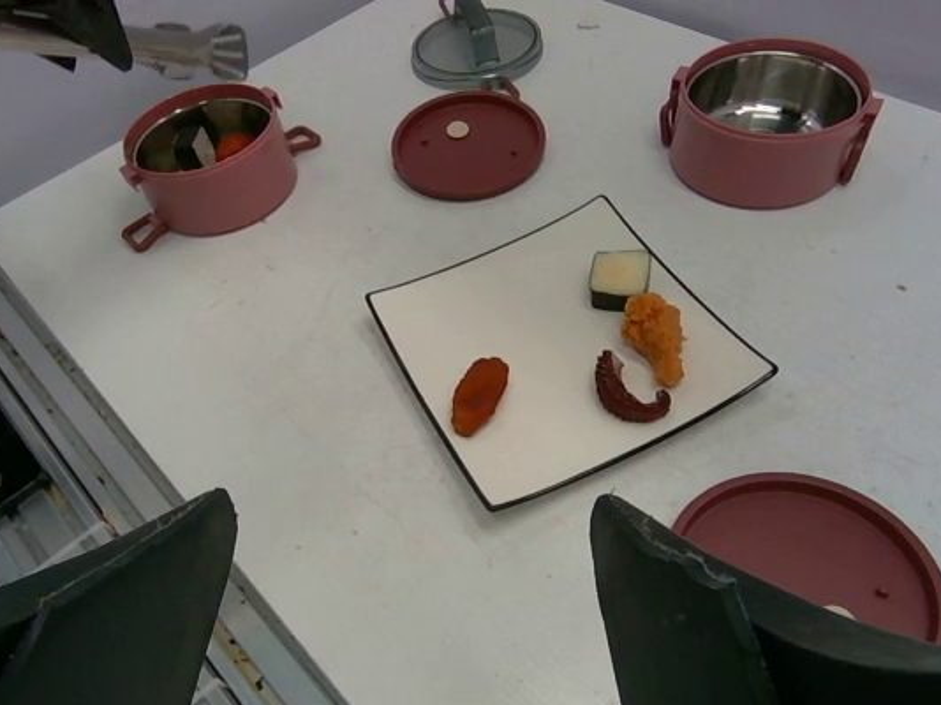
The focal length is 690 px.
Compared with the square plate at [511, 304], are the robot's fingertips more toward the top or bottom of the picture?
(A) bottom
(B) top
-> A
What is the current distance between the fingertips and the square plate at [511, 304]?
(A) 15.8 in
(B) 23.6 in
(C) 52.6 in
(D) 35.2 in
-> A
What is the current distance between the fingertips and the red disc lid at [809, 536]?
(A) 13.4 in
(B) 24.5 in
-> A
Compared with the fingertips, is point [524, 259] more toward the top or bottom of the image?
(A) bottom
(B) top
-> B
